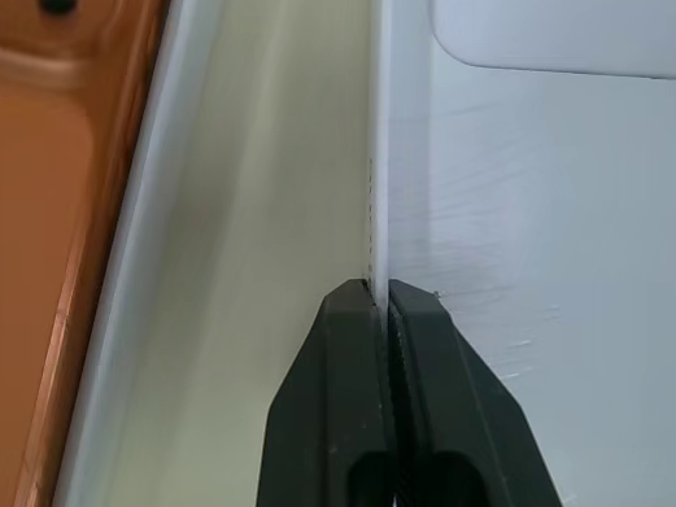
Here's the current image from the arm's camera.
Kindly provide the distance between the surface at [121, 134] and the surface at [579, 219]. [centimetres]

roughly 9.4 cm

Any idea how far the surface at [35, 431] is from the surface at [91, 247]? [centimetres]

Looks like 3.4 cm.

For this image, determine the depth of the surface at [514, 358]. [centimetres]

10.9 cm, roughly.

